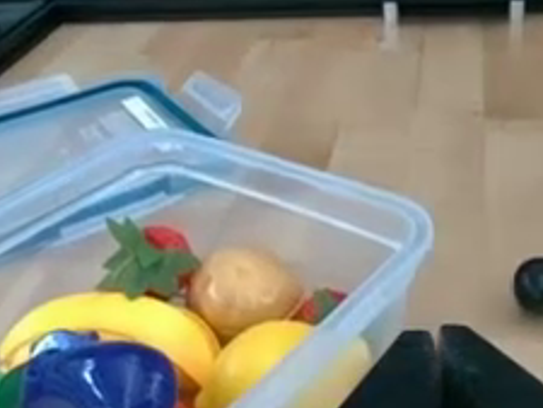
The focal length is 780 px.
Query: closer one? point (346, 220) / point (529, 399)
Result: Point (529, 399) is nearer.
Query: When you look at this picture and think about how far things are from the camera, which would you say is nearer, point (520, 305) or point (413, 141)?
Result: Point (520, 305) sits closer.
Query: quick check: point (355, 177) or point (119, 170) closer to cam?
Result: The closer one is point (119, 170).
